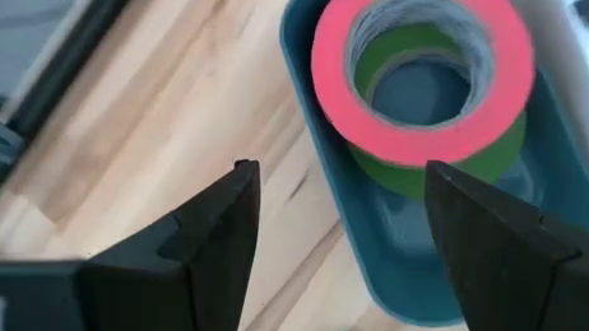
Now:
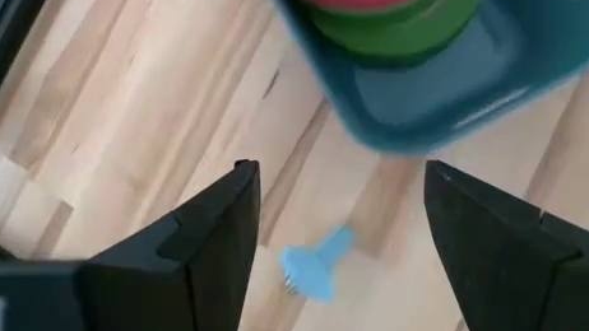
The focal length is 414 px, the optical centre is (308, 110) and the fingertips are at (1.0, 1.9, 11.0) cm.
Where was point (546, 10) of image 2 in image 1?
[574, 190]
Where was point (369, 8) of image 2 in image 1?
[404, 165]
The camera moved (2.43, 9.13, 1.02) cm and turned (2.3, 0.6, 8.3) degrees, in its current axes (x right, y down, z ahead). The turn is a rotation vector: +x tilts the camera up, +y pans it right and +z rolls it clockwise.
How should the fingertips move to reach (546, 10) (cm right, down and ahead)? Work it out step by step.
Same point in image 1: (574, 190)
Lens distortion: small
With the camera's turn undone = (574, 190) rotated by (-2.3, -0.6, -8.3) degrees = (580, 168)
Shift in y = 168 - 10 = 158 px
Pixels from centre = 168 - 110 = 58 px
Depth = (focal length * move down - pixels from centre * move ahead) / shift = (414 * 9.13 - 58 * 1.02) / 158 = (3779.82 - 59.16) / 158 = 3720.66 / 158 = 23.5 cm
Right of the camera ≈ 13.7 cm
Down from the camera ≈ -5.7 cm
From the fingertips = (right, down, depth) - fingertips = (13.7, -5.7, 23.5) - (1.0, 1.9, 11.0) = (12.7, -7.6, 12.5) cm
Would closing now pinch that exact spot? no
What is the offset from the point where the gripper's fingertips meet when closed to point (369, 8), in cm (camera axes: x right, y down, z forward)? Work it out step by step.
Same point in image 1: (404, 165)
Lens distortion: small
With the camera's turn undone = (404, 165) rotated by (-2.3, -0.6, -8.3) degrees = (408, 168)
Shift in y = 168 - 8 = 160 px
Pixels from centre = 168 - 110 = 58 px
Depth = (focal length * move down - pixels from centre * move ahead) / shift = (414 * 9.13 - 58 * 1.02) / 160 = (3779.82 - 59.16) / 160 = 3720.66 / 160 = 23.3 cm
Right of the camera = (x - centre x) * depth / focal length = (369 - 308) * 23.3 / 414 = 3.4 cm
Down from the camera = (y - centre y) * depth / focal length = (8 - 110) * 23.3 / 414 = -5.7 cm
From the fingertips = (right, down, depth) - fingertips = (3.4, -5.7, 23.3) - (1.0, 1.9, 11.0) = (2.4, -7.6, 12.3) cm
Would closing now pinch that exact spot? no
